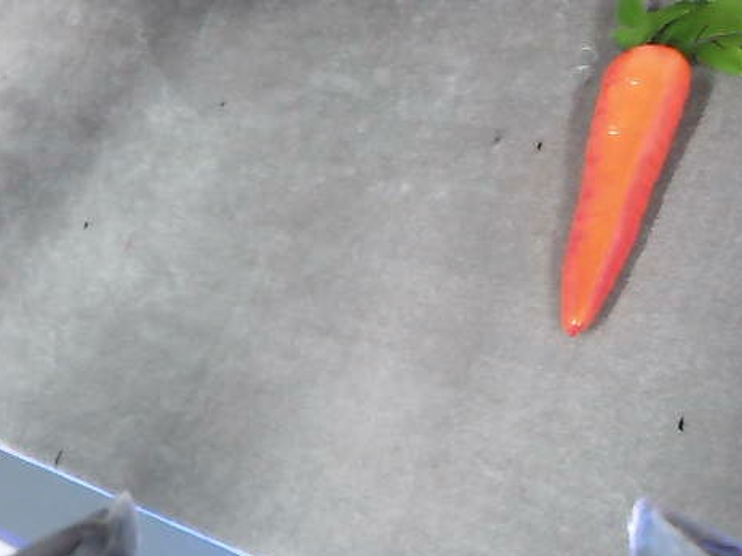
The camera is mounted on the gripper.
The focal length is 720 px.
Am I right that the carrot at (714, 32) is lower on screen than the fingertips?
no

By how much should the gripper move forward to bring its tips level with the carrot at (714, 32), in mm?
262 mm

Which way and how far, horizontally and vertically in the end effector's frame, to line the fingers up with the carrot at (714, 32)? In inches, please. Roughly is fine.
6 in right / 4 in up

